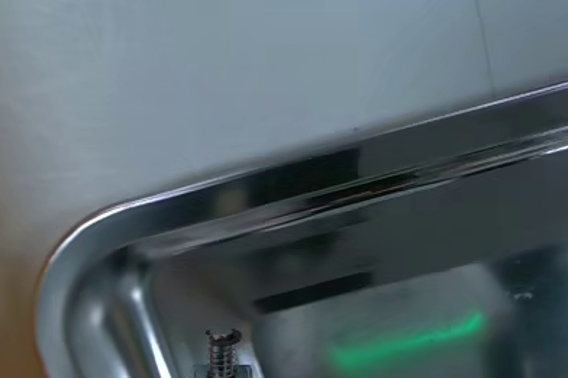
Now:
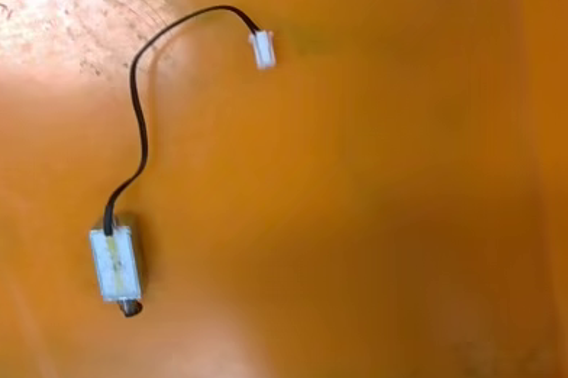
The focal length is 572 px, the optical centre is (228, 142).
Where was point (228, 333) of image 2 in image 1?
out of view
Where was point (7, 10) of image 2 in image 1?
out of view
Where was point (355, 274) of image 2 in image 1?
out of view
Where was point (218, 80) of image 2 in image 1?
out of view
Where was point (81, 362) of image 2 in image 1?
out of view
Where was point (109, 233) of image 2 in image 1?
out of view
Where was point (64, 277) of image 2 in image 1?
out of view
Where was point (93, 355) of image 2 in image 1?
out of view
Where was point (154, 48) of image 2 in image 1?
out of view
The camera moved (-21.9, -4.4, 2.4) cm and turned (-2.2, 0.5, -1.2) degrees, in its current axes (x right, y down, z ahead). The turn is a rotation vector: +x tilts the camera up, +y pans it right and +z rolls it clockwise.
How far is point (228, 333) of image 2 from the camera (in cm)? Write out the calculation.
Match in image 1: out of view, so can't triangulate
Depth ~ 16.7 cm
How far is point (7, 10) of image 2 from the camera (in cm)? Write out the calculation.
Match in image 1: out of view, so can't triangulate
Depth ~ 14.5 cm
